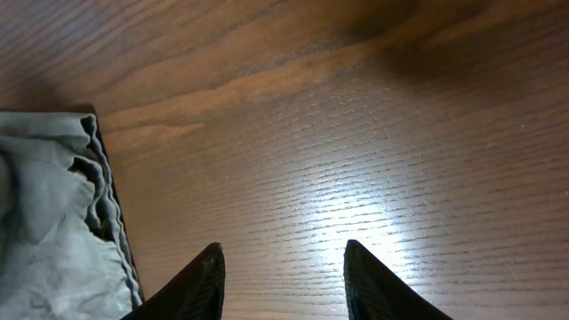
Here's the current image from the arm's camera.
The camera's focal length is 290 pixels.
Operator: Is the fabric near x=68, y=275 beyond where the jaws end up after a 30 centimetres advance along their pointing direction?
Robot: No
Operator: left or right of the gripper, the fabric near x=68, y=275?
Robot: The answer is left.
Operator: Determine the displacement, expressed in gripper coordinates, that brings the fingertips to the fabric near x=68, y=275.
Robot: Move the gripper 21.9 centimetres to the left, 15.7 centimetres down and 14.2 centimetres forward.
